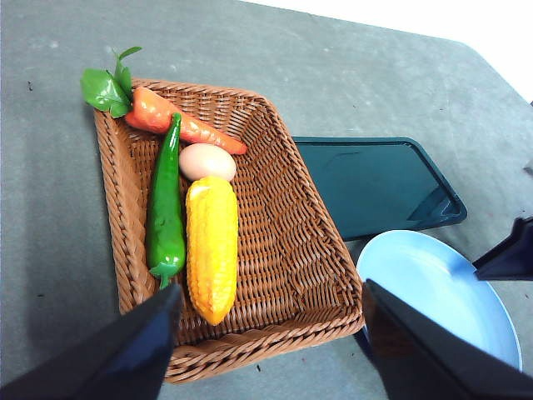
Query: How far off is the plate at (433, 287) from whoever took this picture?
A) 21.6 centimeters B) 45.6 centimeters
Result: B
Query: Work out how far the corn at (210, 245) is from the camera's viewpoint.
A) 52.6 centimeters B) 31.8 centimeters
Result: B
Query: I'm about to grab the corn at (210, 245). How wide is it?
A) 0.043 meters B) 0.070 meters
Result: A
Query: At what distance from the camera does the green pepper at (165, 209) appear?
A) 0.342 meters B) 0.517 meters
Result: A
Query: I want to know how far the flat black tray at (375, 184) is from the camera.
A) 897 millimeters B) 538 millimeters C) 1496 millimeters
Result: B
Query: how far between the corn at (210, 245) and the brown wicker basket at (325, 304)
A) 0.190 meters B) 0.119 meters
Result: B
